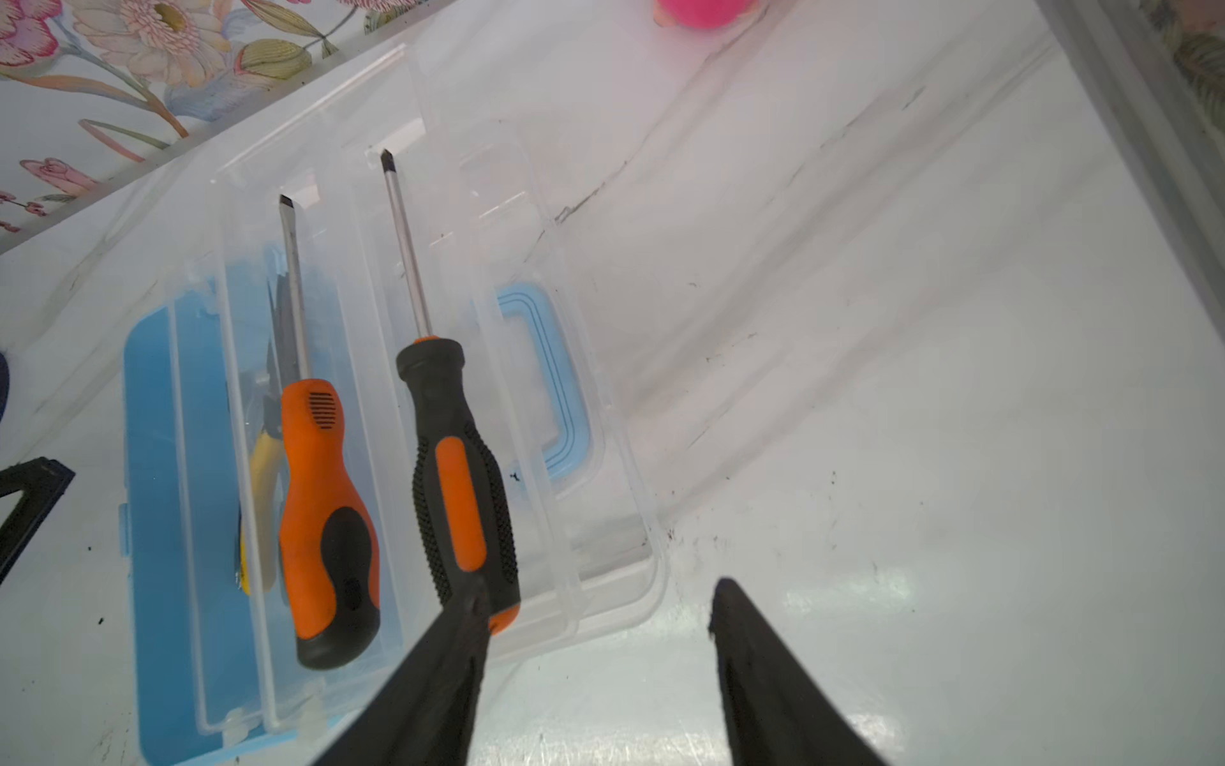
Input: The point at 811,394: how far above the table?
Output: about 0 mm
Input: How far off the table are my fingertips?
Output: about 164 mm
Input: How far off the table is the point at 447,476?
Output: about 137 mm
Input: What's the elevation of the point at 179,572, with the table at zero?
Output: about 50 mm
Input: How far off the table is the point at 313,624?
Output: about 138 mm
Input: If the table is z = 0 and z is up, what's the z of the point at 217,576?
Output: about 28 mm
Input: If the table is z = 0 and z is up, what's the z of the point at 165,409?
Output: about 52 mm
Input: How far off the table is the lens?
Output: about 261 mm
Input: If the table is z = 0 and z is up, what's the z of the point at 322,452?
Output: about 126 mm
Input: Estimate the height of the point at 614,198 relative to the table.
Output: about 0 mm
